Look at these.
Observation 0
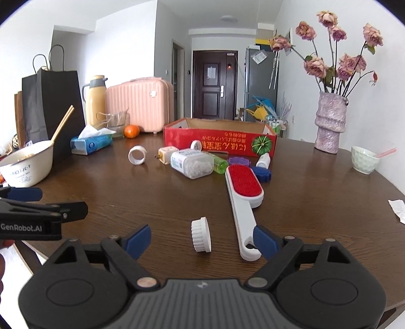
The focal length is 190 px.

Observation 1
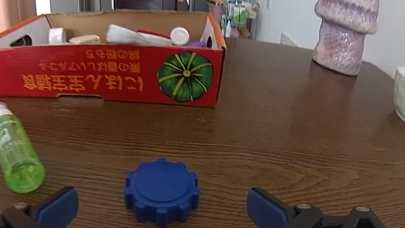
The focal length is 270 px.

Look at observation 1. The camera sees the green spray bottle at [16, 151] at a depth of 188 mm.
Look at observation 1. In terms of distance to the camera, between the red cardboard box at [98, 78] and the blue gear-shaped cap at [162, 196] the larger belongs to the red cardboard box.
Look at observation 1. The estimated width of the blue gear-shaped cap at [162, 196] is 51 mm.
